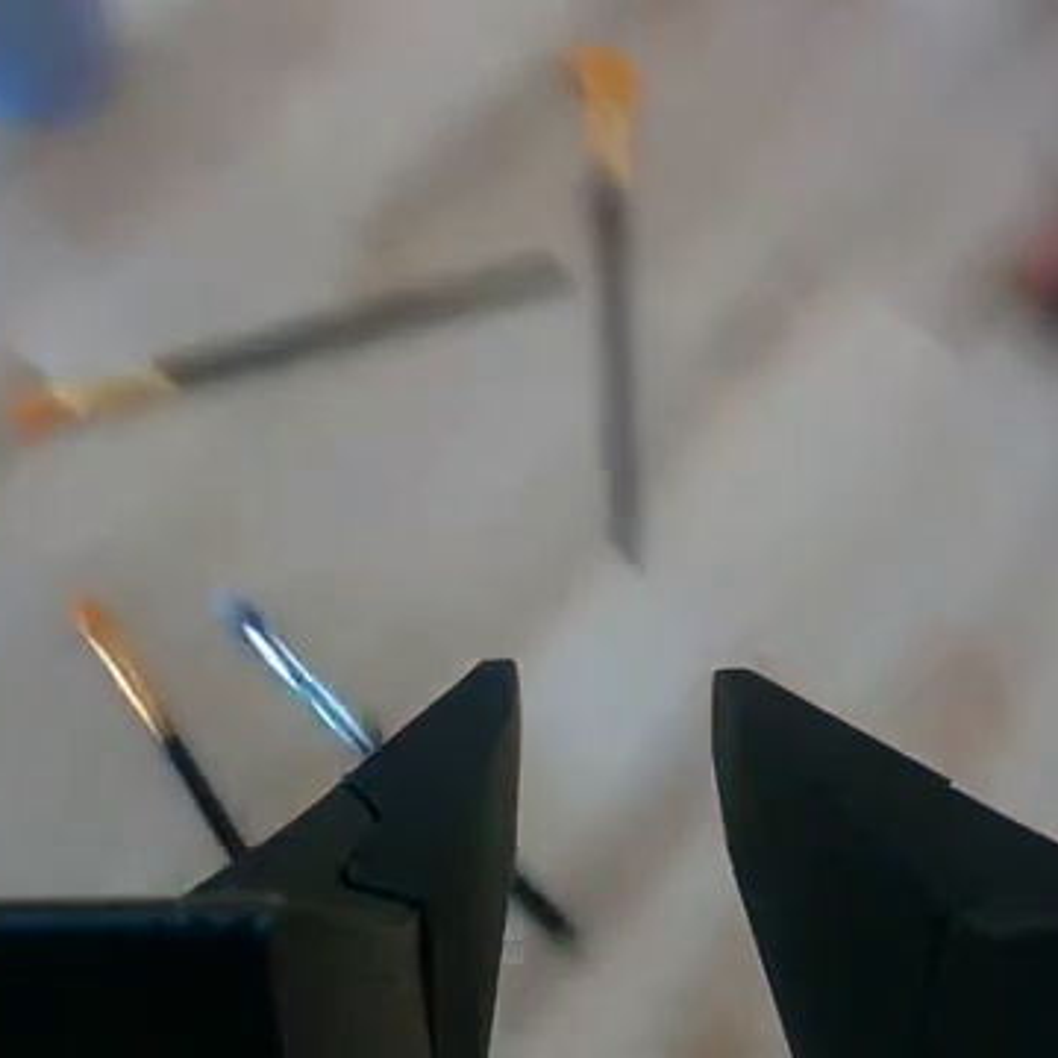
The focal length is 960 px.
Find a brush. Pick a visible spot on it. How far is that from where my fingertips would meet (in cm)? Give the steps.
Where the fingertips would meet: pixel (619, 704), depth: about 11.0 cm
Brush: pixel (527, 277), depth: about 30.9 cm
Ahead = object depth - fingertip depth = 30.9 - 11.0 = 19.9 cm
Right of the fingertips: about -1.1 cm
Down from the fingertips: about -10.3 cm
Distance = sqrt(ahead^2 + right^2 + down^2) = sqrt(19.9^2 + (-1.1)^2 + (-10.3)^2) = 22.4 cm
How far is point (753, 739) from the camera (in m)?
0.09
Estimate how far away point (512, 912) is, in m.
0.27
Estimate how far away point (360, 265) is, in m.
0.30
